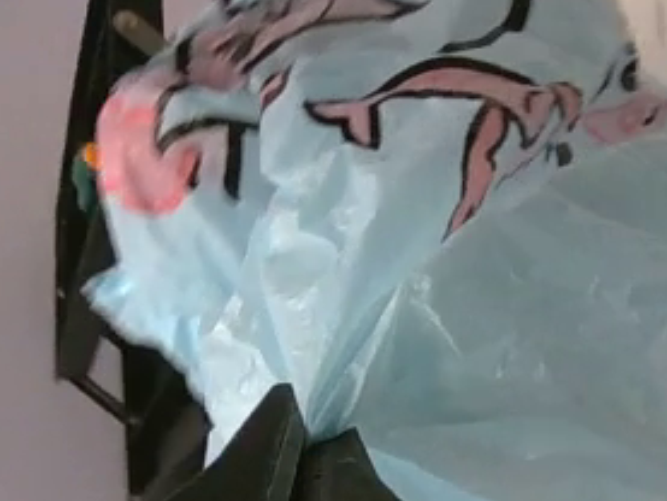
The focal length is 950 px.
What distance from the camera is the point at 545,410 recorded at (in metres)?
0.16

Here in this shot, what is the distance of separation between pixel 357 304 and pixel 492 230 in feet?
0.10

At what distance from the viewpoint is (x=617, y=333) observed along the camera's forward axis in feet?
0.54

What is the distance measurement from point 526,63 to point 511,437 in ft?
0.27

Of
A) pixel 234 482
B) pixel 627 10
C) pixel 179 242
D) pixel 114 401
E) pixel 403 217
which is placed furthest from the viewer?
pixel 114 401

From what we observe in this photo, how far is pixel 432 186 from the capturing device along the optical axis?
15.8 cm

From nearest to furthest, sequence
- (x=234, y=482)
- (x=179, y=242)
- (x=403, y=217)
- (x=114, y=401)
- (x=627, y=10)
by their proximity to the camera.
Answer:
(x=234, y=482), (x=403, y=217), (x=179, y=242), (x=627, y=10), (x=114, y=401)

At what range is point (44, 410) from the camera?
767mm

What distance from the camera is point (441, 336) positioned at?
149 mm

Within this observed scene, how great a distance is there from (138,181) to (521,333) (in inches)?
4.83

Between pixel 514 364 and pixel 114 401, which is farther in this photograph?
pixel 114 401

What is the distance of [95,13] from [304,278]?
17.89 inches

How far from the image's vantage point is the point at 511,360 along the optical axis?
154 millimetres

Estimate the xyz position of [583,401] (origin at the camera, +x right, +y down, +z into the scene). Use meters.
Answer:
(0.043, 0.026, 0.160)

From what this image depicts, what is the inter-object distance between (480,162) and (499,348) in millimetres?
33

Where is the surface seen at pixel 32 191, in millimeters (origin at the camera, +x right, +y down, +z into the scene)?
(-264, -51, 833)

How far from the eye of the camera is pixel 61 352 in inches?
28.53

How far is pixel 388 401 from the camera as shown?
144mm

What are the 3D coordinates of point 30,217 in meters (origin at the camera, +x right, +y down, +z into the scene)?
(-0.263, -0.027, 0.824)

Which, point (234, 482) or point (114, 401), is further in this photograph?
point (114, 401)

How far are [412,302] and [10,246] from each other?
2.368 ft

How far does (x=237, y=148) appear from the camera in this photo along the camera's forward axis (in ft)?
0.73

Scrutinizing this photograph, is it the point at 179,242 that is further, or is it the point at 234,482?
the point at 179,242
